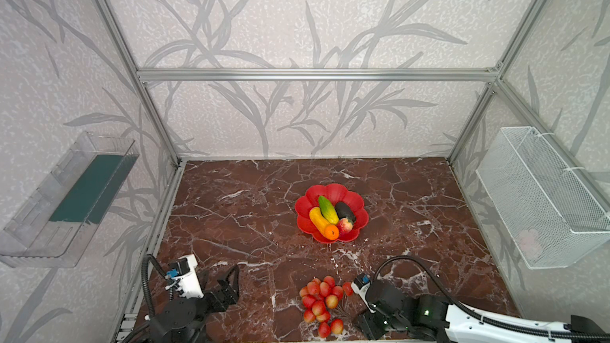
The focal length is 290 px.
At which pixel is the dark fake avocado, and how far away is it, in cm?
(343, 210), 102.1 cm
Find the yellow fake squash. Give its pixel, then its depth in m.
(316, 216), 1.009 m
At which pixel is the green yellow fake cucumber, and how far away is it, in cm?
(327, 210), 102.2 cm
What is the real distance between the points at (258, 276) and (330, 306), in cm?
24.4
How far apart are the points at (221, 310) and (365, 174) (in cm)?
78.0
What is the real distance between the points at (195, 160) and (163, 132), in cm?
17.5
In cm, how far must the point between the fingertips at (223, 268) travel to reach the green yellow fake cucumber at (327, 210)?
43.6
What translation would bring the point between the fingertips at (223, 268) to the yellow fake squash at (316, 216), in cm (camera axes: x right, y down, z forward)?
24.5, -9.5, 29.7
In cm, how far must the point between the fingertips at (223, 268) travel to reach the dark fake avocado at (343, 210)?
47.2
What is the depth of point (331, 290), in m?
0.847
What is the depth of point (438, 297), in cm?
60.0
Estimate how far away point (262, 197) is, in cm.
111.0
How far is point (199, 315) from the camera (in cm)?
58.4
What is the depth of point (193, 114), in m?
1.103
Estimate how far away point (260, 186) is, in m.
1.150
